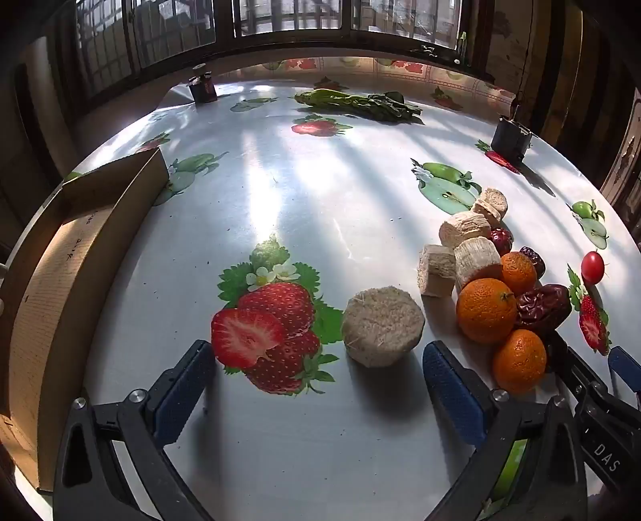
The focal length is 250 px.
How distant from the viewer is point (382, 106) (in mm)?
279

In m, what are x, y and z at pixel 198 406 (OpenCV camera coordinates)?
(-0.057, 0.064, 0.093)

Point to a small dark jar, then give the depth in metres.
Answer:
(203,89), 0.400 metres

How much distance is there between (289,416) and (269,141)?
0.26m

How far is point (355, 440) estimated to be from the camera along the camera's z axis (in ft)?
0.28

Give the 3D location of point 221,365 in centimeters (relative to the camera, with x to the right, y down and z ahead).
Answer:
(-4.7, 4.6, 10.6)

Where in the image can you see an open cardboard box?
(60, 256)

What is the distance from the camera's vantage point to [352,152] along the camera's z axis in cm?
22.4

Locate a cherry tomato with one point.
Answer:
(591, 267)

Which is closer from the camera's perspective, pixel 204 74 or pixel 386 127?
pixel 386 127

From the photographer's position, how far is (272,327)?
4.67 inches

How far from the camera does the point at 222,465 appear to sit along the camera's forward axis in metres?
0.08

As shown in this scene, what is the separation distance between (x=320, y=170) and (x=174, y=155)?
7.63 inches

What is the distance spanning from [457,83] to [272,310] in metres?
0.62

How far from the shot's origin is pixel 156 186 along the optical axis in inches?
7.29

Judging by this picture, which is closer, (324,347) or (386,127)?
(324,347)

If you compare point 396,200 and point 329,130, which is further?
point 329,130

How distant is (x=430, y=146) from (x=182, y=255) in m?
0.28

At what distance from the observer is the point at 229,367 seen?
0.10 meters

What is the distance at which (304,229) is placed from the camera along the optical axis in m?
0.16

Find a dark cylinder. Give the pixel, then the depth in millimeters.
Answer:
(511, 138), 232 millimeters
